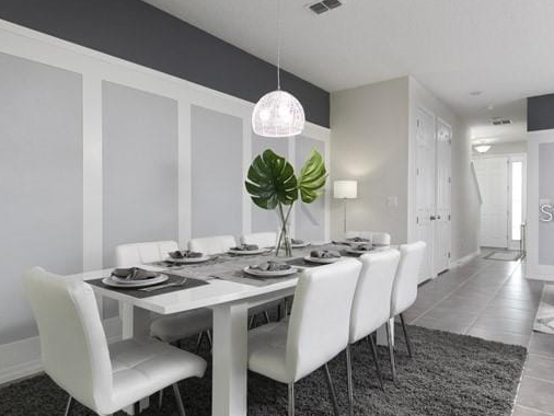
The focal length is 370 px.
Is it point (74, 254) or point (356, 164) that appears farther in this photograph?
point (356, 164)

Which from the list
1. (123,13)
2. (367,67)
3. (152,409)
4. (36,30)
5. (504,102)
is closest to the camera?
(152,409)

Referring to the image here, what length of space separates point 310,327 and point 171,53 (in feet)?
9.40

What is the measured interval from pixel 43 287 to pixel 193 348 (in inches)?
65.6

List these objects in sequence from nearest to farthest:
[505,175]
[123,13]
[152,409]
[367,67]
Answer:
[152,409] → [123,13] → [367,67] → [505,175]

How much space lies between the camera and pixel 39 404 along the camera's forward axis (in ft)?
6.61

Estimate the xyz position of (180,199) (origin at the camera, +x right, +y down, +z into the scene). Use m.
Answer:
(-0.89, -0.07, 3.40)

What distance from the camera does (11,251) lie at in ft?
7.94

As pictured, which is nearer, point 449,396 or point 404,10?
point 449,396

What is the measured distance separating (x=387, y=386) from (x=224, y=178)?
8.17 ft

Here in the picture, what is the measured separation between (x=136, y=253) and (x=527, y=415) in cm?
237

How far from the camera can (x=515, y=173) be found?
28.6 ft

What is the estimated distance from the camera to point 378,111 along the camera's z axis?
492 cm

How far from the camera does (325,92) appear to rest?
5404 mm

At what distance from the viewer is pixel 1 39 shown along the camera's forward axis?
2.37m

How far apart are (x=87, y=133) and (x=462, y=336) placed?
333cm

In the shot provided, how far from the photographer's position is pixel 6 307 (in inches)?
94.3

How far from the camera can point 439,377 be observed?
7.32 ft

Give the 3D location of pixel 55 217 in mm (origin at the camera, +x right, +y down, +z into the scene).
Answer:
(-1530, 66, 2604)

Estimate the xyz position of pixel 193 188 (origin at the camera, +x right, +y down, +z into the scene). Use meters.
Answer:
(-0.79, -0.18, 3.52)

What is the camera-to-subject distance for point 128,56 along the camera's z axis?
3019mm

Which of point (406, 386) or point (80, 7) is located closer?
point (406, 386)

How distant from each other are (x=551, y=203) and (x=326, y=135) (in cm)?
345
